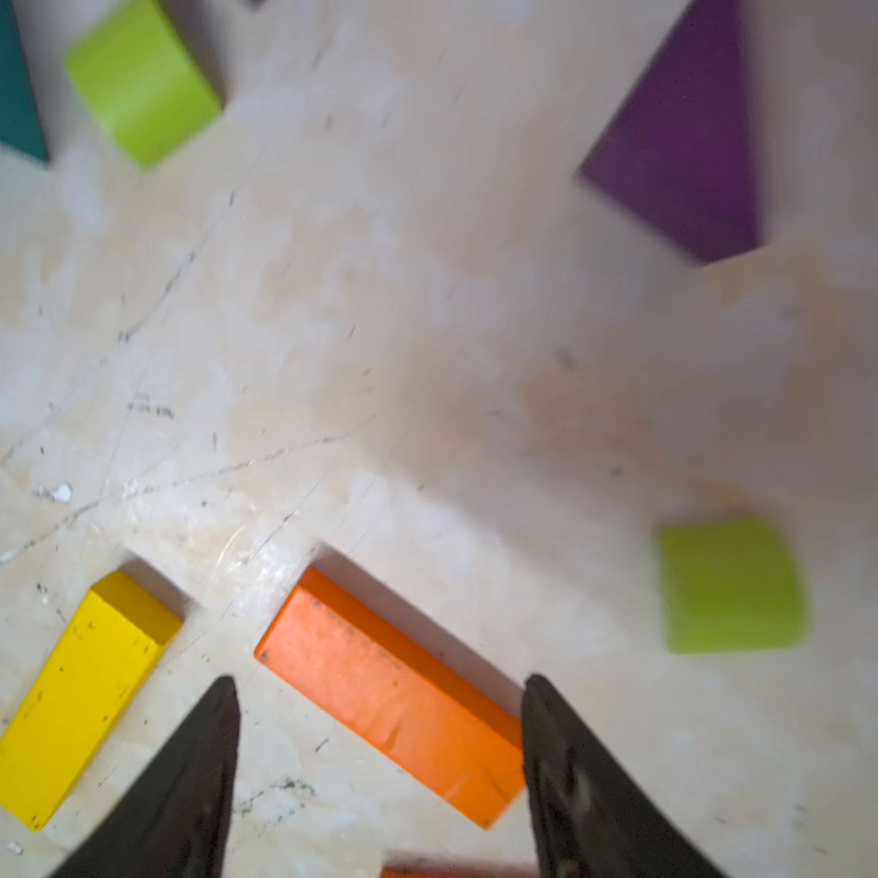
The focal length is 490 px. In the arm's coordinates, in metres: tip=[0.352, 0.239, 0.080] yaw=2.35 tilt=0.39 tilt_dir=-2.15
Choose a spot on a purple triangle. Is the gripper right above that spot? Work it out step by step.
Purple triangle: pixel (672, 154)
Where the gripper would land: (389, 585)
Gap right in the picture ~ 0.062 m
Gap up in the picture ~ 0.107 m
Picture right, in the arm's axes = (cos(yaw), sin(yaw)) = (cos(2.35), sin(2.35)) = (-0.703, 0.711)
Picture up, in the arm's axes = (-sin(yaw), cos(yaw)) = (-0.711, -0.703)
Move = gap right * picture right + gap up * picture up = 0.062 * (-0.703, 0.711) + 0.107 * (-0.711, -0.703) = (-0.120, -0.031) m
New position = tip + move = (0.352, 0.239) + (-0.120, -0.031) = (0.232, 0.208) m
Distance to move = sqrt((-0.120)**2 + (-0.031)**2) = 0.124 m
Lined up (within 0.02 m)? 0.124 >= 0.02, so no
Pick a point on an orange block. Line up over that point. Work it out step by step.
Orange block: pixel (380, 684)
Where the gripper would land: (389, 585)
Gap right in the picture ~ -0.001 m
Gap up in the picture ~ -0.024 m
Picture right, in the arm's axes = (cos(yaw), sin(yaw)) = (cos(2.35), sin(2.35)) = (-0.703, 0.711)
Picture up, in the arm's axes = (-sin(yaw), cos(yaw)) = (-0.711, -0.703)
Move = gap right * picture right + gap up * picture up = -0.001 * (-0.703, 0.711) + (-0.024) * (-0.711, -0.703) = (0.018, 0.016) m
New position = tip + move = (0.352, 0.239) + (0.018, 0.016) = (0.370, 0.255) m
Distance to move = sqrt(0.018**2 + 0.016**2) = 0.024 m
Already lined up (within 0.02 m)? 0.024 >= 0.02, so no
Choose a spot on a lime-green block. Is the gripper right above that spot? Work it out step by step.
Lime-green block: pixel (141, 83)
Where the gripper would land: (389, 585)
Gap right in the picture ~ -0.067 m
Gap up in the picture ~ 0.133 m
Picture right, in the arm's axes = (cos(yaw), sin(yaw)) = (cos(2.35), sin(2.35)) = (-0.703, 0.711)
Picture up, in the arm's axes = (-sin(yaw), cos(yaw)) = (-0.711, -0.703)
Move = gap right * picture right + gap up * picture up = -0.067 * (-0.703, 0.711) + 0.133 * (-0.711, -0.703) = (-0.047, -0.141) m
New position = tip + move = (0.352, 0.239) + (-0.047, -0.141) = (0.305, 0.098) m
Distance to move = sqrt((-0.047)**2 + (-0.141)**2) = 0.149 m
Lined up (within 0.02 m)? 0.149 >= 0.02, so no
